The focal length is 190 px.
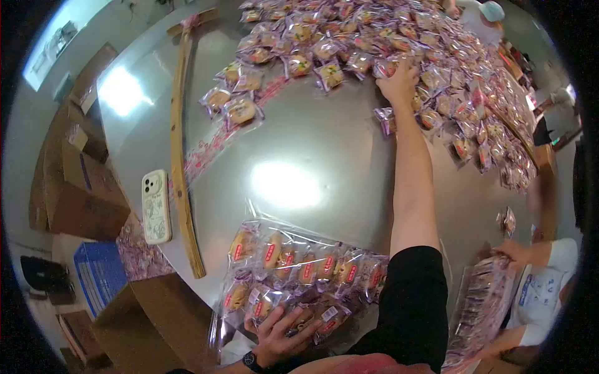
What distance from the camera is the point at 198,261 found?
0.32 meters

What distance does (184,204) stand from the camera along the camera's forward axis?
0.34 m

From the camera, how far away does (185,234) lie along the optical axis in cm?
32.2

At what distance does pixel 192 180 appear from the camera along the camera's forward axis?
0.37m

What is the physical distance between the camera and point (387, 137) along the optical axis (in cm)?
38.5

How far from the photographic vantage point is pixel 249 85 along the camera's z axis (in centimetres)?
40.4

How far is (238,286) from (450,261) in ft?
1.53

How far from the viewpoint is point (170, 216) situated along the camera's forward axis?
13.94 inches

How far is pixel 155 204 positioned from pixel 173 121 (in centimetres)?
19.8

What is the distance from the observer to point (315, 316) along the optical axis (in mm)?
275

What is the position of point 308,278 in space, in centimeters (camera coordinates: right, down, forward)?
(1.9, 14.5, 27.2)

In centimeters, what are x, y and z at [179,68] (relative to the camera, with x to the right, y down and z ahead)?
(-33.9, -33.8, 40.5)

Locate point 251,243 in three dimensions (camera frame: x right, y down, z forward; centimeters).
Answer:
(-7.1, 9.2, 29.0)

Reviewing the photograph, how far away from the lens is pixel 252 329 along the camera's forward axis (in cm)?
25.4
